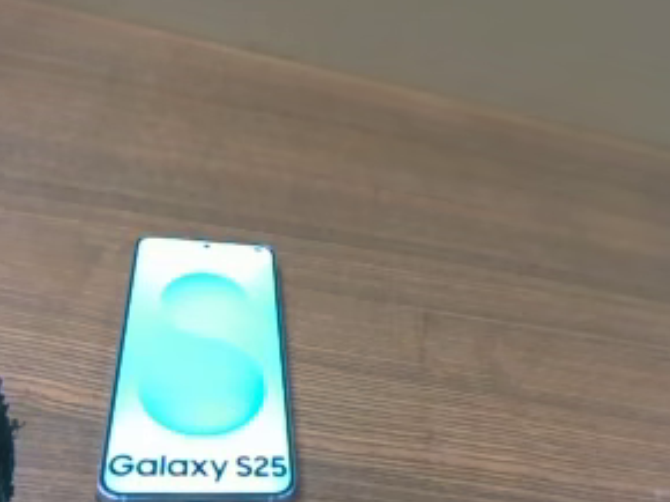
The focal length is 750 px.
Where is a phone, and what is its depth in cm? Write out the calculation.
Pixel: (197, 447)
Edge pixels: (116, 373), (285, 373)
Size in the image = 285 - 116 = 169 px
Real size: about 6.8 cm
Depth = focal length * real size / size in the image = 750 * 6.8 / 169 = 30.2 cm
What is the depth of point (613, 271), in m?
0.467
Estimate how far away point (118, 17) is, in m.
0.597
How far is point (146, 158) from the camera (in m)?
0.442
